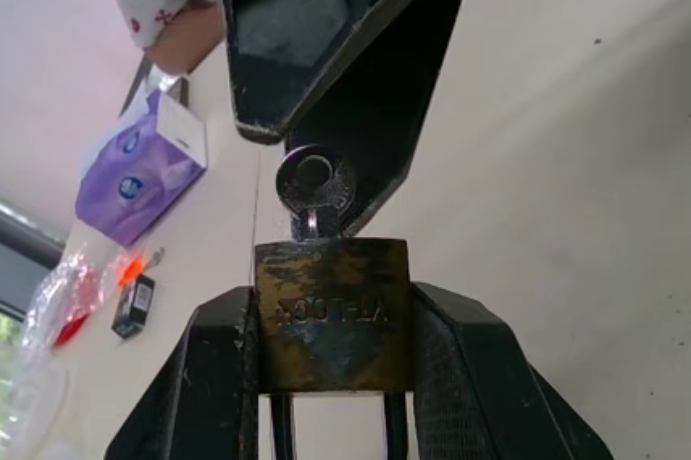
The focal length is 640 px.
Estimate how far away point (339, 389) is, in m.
0.09
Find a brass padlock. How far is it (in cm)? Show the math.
Position in the image: (333, 294)
Opposite edges: (331, 240), (335, 391)
Apparent size = √((335 − 331)² + (391 − 240)²) = 151 px
True size ≈ 2.2 cm
Distance = focal length × true size / apparent size = 640 × 2.2 / 151 = 9.3 cm
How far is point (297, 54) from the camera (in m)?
0.08
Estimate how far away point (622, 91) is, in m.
0.25
